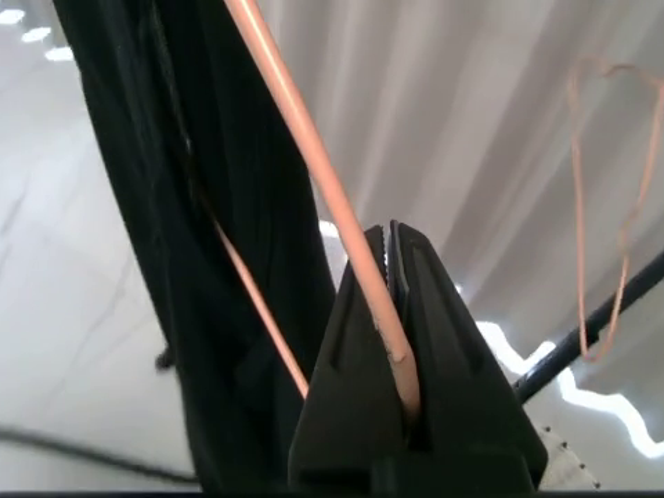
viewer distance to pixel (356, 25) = 110 centimetres
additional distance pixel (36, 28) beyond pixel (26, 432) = 90 centimetres
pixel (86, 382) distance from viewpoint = 112 centimetres
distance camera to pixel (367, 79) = 118 centimetres
